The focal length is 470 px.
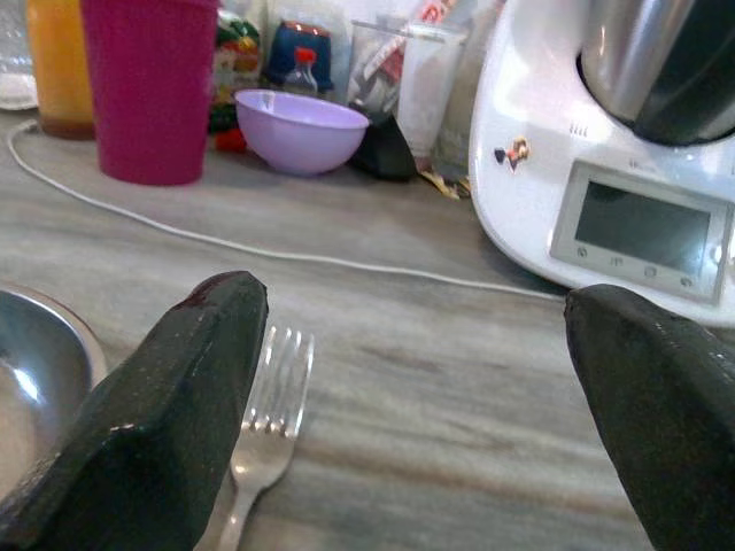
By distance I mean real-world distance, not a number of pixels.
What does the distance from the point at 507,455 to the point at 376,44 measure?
49.6 cm

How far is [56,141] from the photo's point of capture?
43.0 centimetres

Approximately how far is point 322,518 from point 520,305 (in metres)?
0.22

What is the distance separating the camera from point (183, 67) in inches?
13.94

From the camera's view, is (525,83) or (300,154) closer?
(525,83)

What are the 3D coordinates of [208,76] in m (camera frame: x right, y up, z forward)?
(-0.130, 0.157, 0.379)

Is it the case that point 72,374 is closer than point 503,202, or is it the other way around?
point 72,374

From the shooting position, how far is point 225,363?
0.251 feet

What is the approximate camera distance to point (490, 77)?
38.9 centimetres

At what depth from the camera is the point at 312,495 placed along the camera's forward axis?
0.17m

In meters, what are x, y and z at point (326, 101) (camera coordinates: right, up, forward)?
(-0.048, 0.196, 0.547)

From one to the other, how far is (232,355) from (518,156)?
0.34 meters

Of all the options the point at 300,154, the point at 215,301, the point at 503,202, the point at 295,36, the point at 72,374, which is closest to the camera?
the point at 215,301

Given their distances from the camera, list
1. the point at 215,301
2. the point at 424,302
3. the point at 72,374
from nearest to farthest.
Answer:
1. the point at 215,301
2. the point at 72,374
3. the point at 424,302

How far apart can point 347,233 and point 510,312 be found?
0.14m

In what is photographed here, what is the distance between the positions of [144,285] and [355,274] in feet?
0.43

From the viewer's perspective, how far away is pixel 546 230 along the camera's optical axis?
35.2 cm

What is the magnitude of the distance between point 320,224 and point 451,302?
5.27 inches

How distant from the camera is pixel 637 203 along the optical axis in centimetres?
35.3

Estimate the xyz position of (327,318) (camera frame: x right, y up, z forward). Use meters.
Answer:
(-0.023, -0.029, 0.269)

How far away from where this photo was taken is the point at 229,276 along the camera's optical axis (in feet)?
0.32

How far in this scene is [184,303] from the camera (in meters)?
0.08
